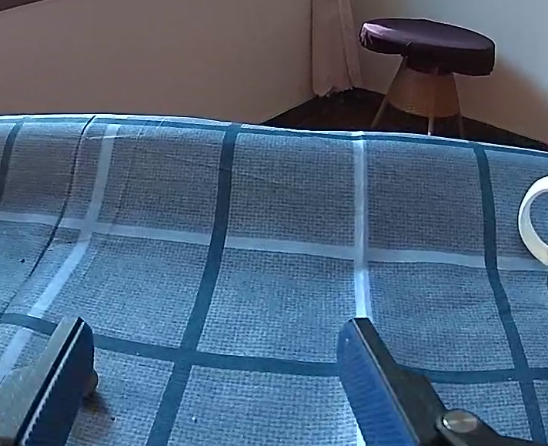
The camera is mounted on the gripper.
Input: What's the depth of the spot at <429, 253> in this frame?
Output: 13.2 inches
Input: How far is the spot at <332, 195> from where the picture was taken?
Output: 13.9 inches
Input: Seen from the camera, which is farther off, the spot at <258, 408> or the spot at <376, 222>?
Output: The spot at <376, 222>
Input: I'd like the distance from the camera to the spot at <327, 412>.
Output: 9.2 inches
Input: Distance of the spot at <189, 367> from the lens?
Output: 10.2 inches
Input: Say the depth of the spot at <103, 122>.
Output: 15.4 inches
